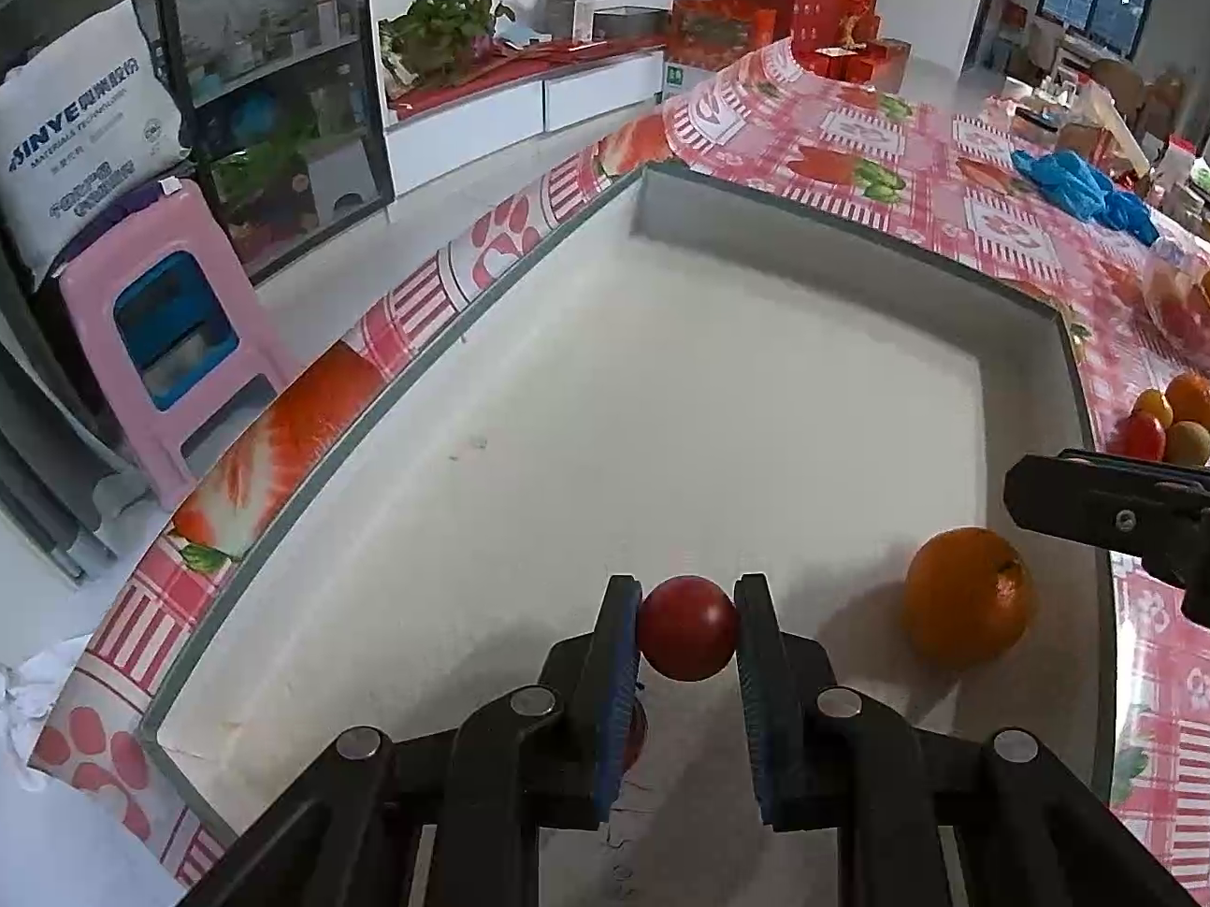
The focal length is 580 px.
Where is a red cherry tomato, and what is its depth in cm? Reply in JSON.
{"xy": [685, 621], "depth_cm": 11.0}
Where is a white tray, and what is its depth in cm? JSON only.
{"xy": [722, 381], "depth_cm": 21.1}
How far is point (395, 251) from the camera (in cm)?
119.3
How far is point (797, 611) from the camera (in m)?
0.155
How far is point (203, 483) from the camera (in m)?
0.117
